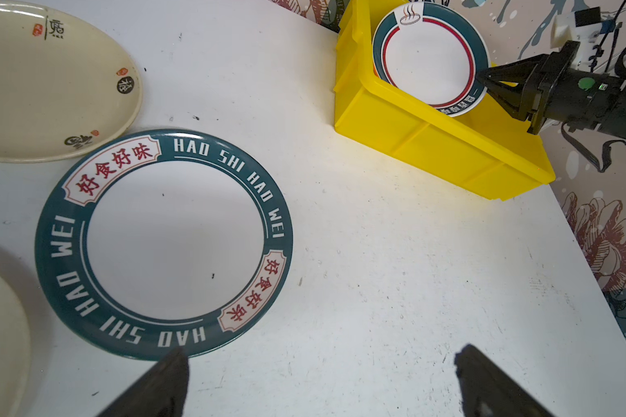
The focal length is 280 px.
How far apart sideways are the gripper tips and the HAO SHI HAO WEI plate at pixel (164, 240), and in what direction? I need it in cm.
13.0 left
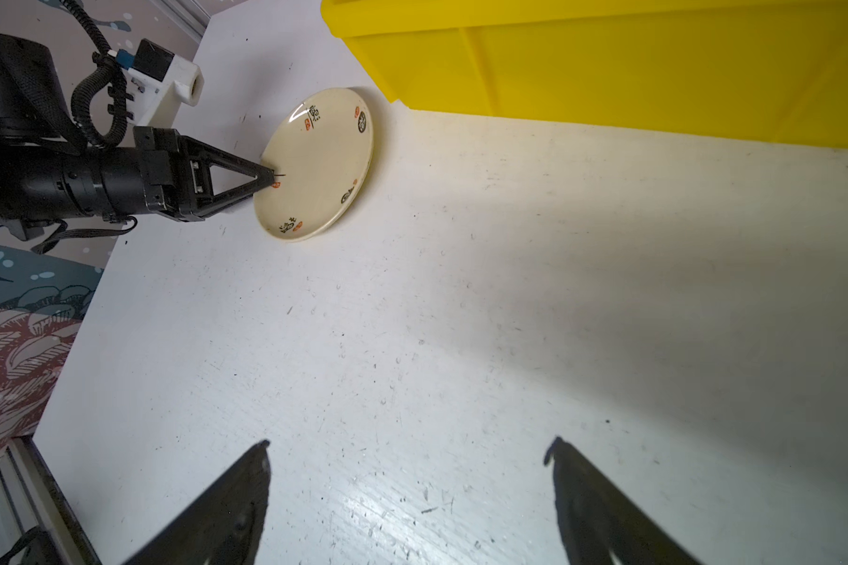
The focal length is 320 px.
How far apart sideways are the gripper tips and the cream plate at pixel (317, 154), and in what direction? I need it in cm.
9.9 left
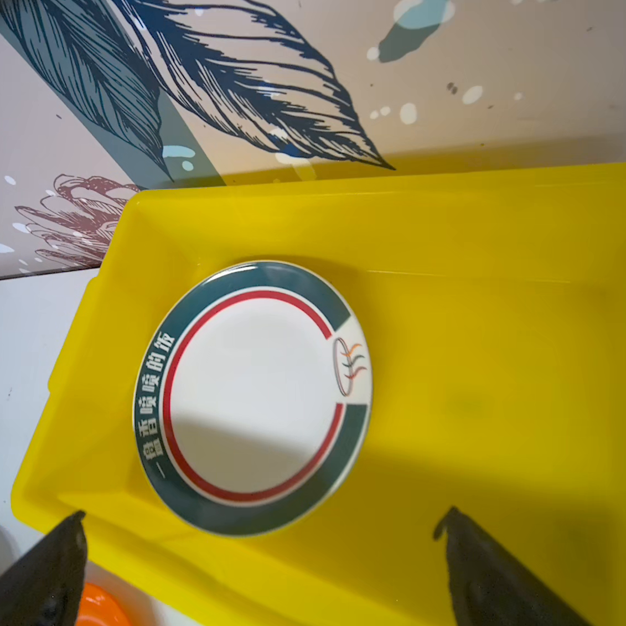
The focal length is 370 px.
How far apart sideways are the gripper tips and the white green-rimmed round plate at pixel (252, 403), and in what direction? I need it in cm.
1.2 left
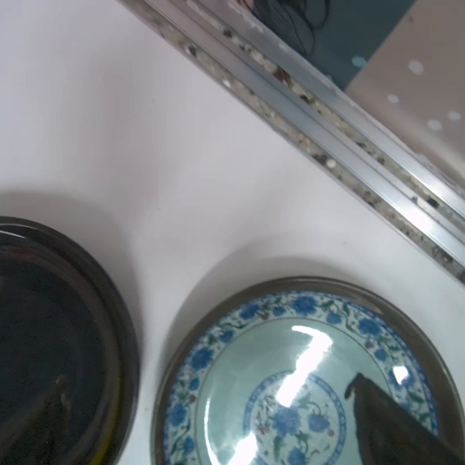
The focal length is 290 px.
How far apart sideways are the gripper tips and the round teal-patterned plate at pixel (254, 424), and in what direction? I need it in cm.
2.3 right
